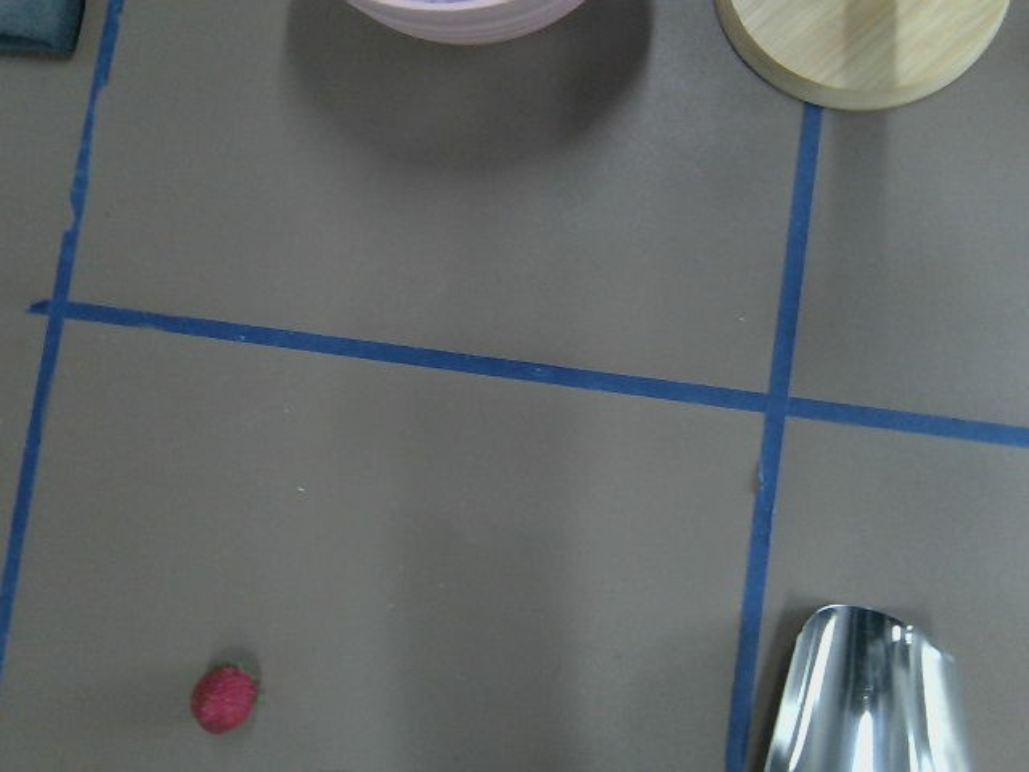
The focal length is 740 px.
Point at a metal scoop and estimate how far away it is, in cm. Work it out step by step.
Location: (867, 693)
Edge pixels: (782, 688), (957, 688)
Span in pixels = 957 − 782 = 175 px
Actual span ≈ 8.8 cm
Depth = focal length × actual span ÷ span in pixels = 740 × 8.8 ÷ 175 = 37.2 cm
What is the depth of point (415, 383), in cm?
39.8
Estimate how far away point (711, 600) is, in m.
0.375
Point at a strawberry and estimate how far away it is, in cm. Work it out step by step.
Location: (224, 700)
Edge pixels: (201, 677), (244, 721)
Span in pixels = √((244 − 201)² + (721 − 677)²) = 62 px
Actual span ≈ 3.1 cm
Depth = focal length × actual span ÷ span in pixels = 740 × 3.1 ÷ 62 = 37.0 cm
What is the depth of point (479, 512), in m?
0.390
